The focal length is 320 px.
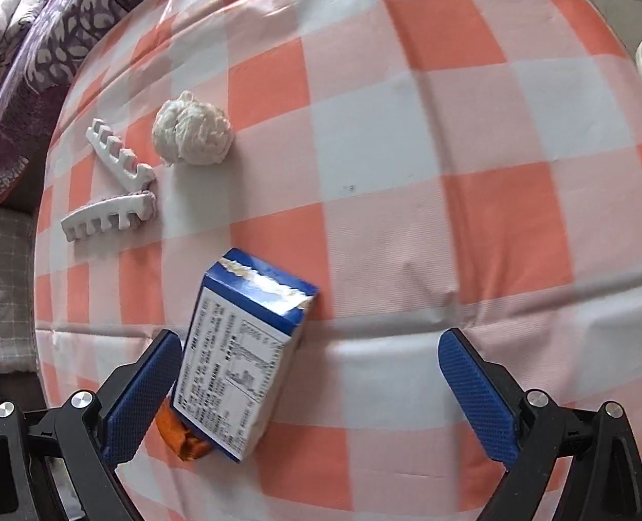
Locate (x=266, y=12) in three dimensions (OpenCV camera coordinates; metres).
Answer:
(-0.037, -0.172, 0.168)

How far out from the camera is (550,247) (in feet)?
0.36

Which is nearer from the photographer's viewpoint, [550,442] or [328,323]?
[550,442]

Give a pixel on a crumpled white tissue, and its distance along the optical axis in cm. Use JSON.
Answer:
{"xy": [193, 136], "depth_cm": 14.3}

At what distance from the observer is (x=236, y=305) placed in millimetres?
145

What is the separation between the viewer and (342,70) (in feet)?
0.49

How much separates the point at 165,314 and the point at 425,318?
0.15 metres

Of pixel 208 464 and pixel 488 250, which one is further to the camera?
pixel 208 464

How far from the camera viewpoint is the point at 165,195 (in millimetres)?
192

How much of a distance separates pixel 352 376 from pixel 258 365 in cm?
4.4

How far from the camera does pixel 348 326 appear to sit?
0.465 feet

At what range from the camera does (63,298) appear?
24.8cm

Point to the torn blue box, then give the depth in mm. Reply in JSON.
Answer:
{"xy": [245, 352], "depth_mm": 142}

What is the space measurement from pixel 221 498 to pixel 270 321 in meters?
0.15

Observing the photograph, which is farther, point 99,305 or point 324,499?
point 99,305

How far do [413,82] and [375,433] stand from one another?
0.17 m

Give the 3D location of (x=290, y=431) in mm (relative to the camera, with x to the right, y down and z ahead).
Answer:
(-15, 90, 148)

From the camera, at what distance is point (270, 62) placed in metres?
0.17

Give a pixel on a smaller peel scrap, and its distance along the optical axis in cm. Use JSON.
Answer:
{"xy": [184, 440], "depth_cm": 15.0}

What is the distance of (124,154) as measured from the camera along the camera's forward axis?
0.631 ft
